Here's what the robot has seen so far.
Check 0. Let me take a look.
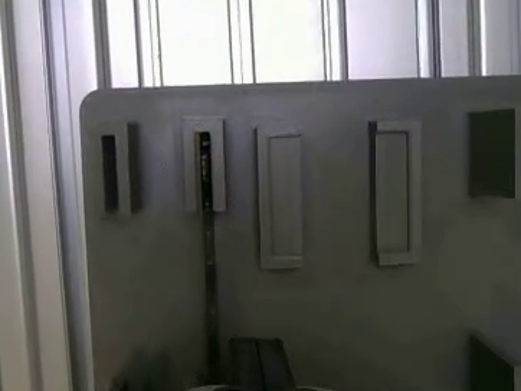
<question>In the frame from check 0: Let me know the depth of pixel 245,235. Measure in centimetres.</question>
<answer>23.8</answer>
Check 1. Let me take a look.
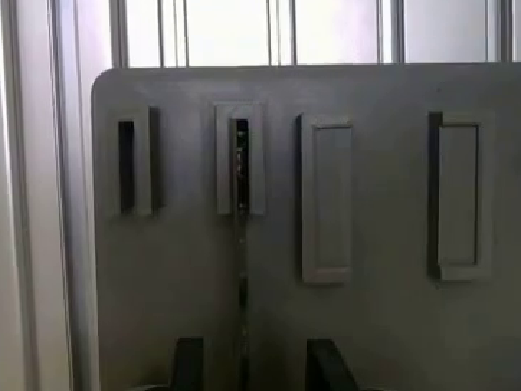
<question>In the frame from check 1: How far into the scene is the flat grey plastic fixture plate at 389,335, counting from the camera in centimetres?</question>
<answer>21.0</answer>
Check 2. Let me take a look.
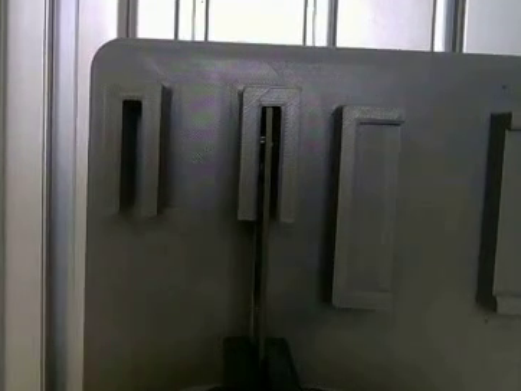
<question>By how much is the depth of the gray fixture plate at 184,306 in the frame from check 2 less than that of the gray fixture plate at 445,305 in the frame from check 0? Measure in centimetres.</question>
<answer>7.6</answer>
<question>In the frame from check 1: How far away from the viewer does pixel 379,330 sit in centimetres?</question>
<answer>21.0</answer>
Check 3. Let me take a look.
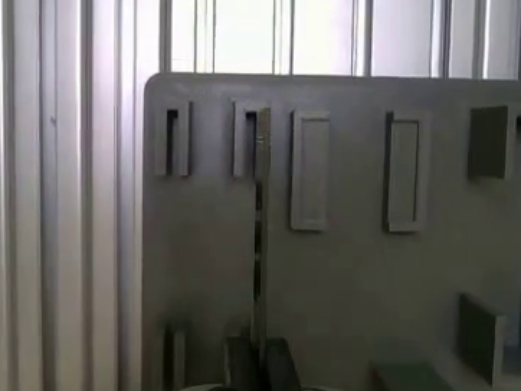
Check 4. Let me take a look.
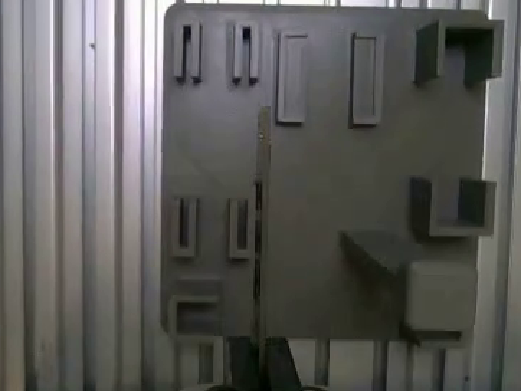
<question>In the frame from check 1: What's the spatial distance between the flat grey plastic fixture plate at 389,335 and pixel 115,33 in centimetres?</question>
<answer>14.8</answer>
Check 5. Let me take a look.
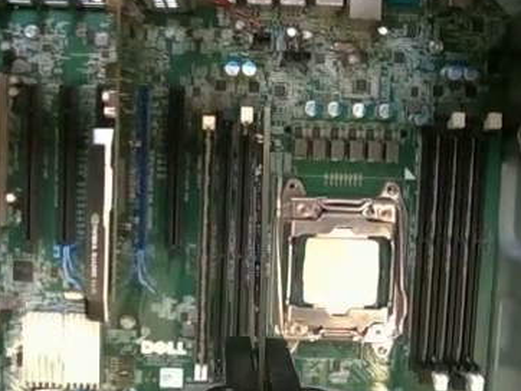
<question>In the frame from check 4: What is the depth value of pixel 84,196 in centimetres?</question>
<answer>37.0</answer>
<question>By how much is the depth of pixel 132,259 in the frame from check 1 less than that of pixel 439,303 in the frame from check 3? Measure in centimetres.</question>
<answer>9.3</answer>
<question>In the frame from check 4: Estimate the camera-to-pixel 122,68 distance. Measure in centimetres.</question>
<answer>36.4</answer>
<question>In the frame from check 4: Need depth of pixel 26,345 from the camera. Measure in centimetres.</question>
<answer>37.4</answer>
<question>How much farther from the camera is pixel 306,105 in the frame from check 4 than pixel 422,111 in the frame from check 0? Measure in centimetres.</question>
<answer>12.6</answer>
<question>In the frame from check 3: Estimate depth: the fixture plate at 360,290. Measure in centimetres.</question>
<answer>29.1</answer>
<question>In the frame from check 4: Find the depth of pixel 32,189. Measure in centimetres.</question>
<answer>36.7</answer>
